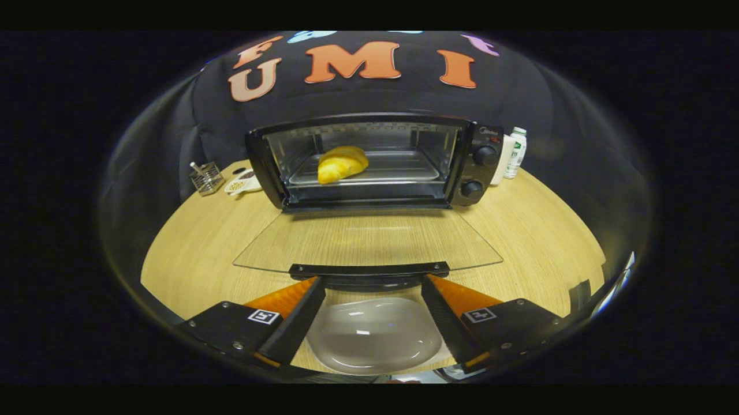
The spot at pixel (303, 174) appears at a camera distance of 12.2 inches.
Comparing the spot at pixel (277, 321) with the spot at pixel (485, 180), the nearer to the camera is the spot at pixel (277, 321).
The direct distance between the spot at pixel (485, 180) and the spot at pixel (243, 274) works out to 18.2 inches.
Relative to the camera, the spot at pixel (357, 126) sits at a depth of 7.6 inches.
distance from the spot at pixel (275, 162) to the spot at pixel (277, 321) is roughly 9.5 inches
